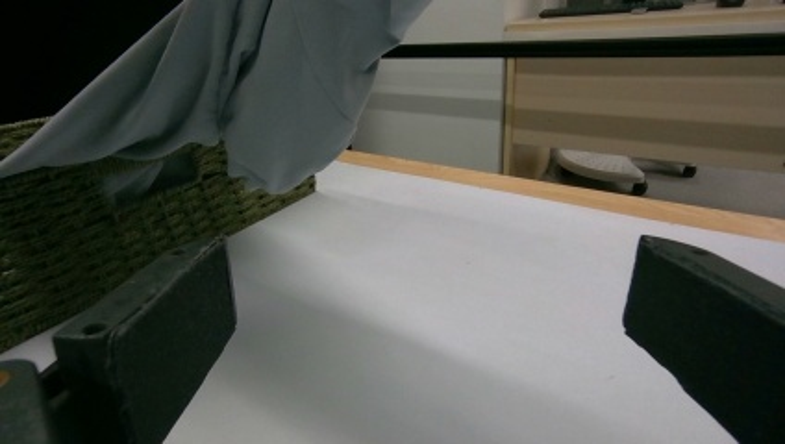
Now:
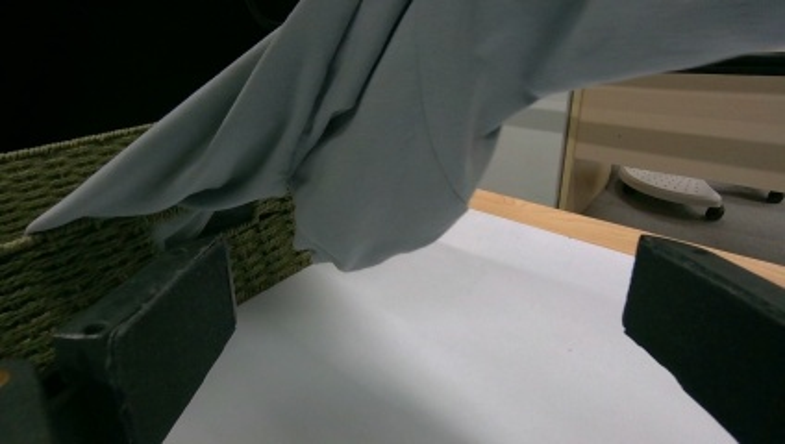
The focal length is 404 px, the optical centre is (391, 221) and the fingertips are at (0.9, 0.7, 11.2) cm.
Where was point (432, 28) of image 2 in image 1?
out of view
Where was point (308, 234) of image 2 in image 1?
[236, 159]
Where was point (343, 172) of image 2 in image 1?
[257, 104]
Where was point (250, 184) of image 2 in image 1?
[185, 126]
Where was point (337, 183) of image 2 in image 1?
[254, 113]
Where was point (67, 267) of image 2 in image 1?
[25, 212]
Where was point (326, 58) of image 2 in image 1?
[231, 11]
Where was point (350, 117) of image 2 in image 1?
[255, 56]
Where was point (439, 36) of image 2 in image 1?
out of view
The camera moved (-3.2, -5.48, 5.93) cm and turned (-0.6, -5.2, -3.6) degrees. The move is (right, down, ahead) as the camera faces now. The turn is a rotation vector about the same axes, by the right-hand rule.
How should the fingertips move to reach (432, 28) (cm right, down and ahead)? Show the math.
Match in image 1: out of view, so can't triangulate
Depth: about 15.1 cm
Right of the camera = (x - centre x) * depth / focal length = (432 - 391) * 15.1 / 404 = 1.5 cm
Down from the camera = (y - centre y) * depth / focal length = (28 - 221) * 15.1 / 404 = -7.2 cm
From the fingertips = (right, down, depth) - fingertips = (1.5, -7.2, 15.1) - (0.9, 0.7, 11.2) = (0.6, -7.9, 3.9) cm
Between the fingers? no
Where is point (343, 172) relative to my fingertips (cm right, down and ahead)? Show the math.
Match in image 1: (257, 104)
Lens distortion: small
Corrected for the turn = (257, 104) rotated by (0.6, 5.2, 3.6) degrees = (304, 95)
Disparity in y = 95 - 172 = -77 px
Pixels from centre = 95 - 221 = -126 px
Depth = (focal length * move down - pixels from centre * move ahead) / disparity = (404 * (-5.48) - (-126) * 5.93) / (-77) = (-2213.92 - (-747.18)) / (-77) = -1466.74 / (-77) = 19.0 cm
Right of the camera = (x - centre x) * depth / focal length = (343 - 391) * 19.0 / 404 = -2.3 cm
Down from the camera = (y - centre y) * depth / focal length = (172 - 221) * 19.0 / 404 = -2.3 cm
From the fingertips = (right, down, depth) - fingertips = (-2.3, -2.3, 19.0) - (0.9, 0.7, 11.2) = (-3.2, -3.0, 7.8) cm
Between the fingers? no
